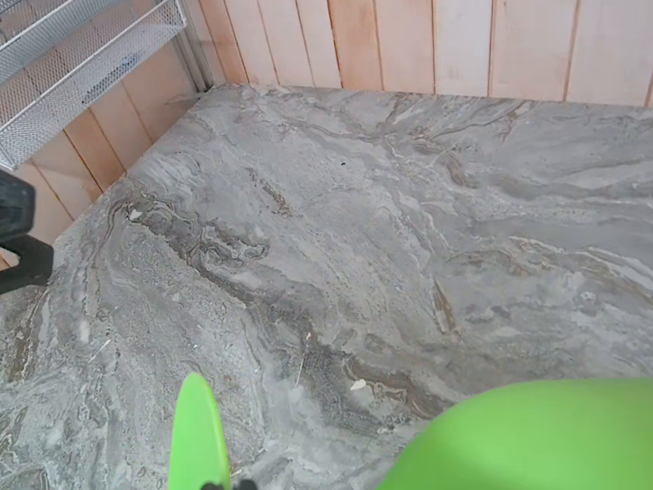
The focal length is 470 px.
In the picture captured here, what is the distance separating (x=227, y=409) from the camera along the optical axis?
390 millimetres

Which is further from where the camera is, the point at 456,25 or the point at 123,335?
the point at 456,25

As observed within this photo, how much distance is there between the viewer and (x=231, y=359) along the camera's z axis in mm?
422

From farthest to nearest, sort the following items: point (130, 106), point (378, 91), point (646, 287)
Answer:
point (130, 106) → point (378, 91) → point (646, 287)

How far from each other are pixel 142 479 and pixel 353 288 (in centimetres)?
23.9

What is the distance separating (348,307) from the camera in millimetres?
437

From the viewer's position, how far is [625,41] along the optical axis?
1.715 ft

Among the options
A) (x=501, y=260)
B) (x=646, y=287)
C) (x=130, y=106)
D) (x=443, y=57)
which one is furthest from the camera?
(x=130, y=106)

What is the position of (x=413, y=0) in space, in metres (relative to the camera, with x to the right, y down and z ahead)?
(0.095, -0.272, 0.589)

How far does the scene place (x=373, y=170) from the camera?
556 mm

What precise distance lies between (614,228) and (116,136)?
2.201ft

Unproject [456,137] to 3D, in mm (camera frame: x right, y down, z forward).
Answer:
(135, -111, 560)

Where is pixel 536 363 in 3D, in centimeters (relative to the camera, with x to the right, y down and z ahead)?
(14.2, 7.9, 37.5)

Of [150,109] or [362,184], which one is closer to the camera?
[362,184]

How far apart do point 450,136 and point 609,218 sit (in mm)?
177

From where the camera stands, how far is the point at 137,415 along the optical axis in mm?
401

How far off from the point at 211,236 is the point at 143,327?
0.129 meters

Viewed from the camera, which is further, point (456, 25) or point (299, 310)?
point (456, 25)

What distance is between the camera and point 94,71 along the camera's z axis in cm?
57.1

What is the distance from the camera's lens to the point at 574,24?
53.3cm

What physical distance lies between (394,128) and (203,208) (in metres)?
0.253

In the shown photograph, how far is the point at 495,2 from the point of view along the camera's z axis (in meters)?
0.552

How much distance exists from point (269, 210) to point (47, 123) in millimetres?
298
